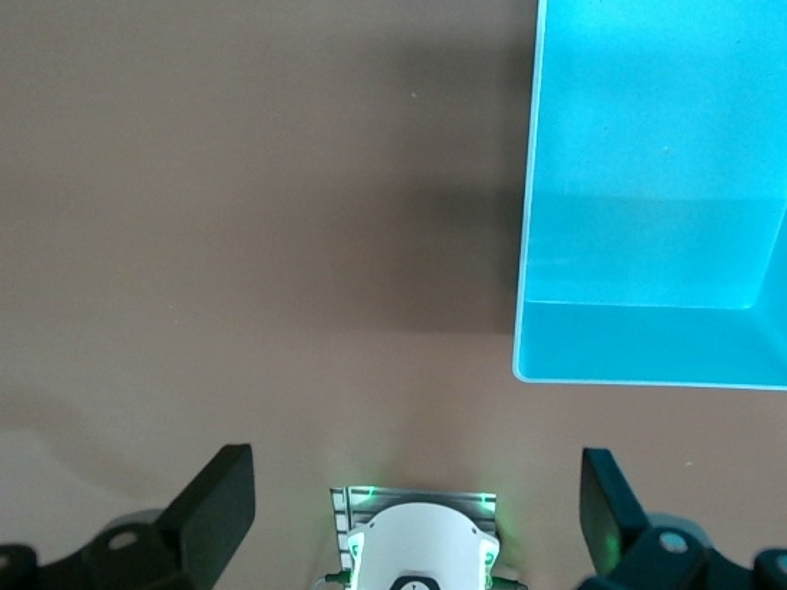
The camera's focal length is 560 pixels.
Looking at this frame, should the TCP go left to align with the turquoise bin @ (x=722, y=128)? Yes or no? no
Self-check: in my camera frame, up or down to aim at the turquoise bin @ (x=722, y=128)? I'd say up.
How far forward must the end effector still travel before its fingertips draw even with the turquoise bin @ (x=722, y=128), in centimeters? Around 29.0 centimeters to go.
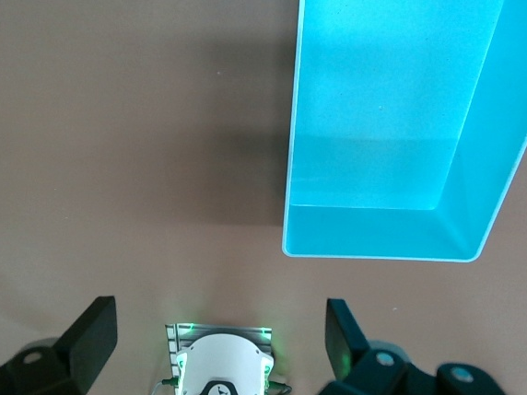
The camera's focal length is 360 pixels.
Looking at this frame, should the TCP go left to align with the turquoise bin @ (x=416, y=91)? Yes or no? no
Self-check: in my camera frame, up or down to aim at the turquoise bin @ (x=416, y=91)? I'd say up.
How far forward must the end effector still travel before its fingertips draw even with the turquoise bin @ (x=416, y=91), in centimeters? Around 28.8 centimeters to go.
